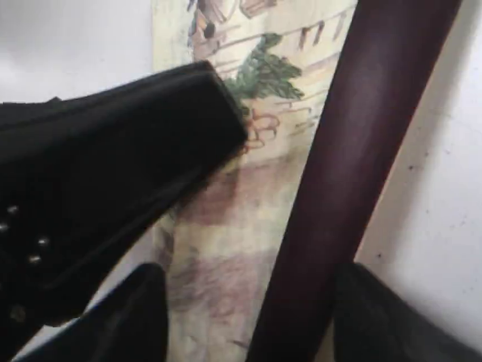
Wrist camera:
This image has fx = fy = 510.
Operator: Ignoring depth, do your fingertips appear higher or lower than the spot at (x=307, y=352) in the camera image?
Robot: higher
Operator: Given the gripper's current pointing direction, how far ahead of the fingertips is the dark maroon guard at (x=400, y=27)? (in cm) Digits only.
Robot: 2.0
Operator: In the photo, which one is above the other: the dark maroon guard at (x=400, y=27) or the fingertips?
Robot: the dark maroon guard at (x=400, y=27)
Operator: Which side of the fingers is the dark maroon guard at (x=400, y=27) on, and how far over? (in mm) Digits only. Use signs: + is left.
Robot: -36
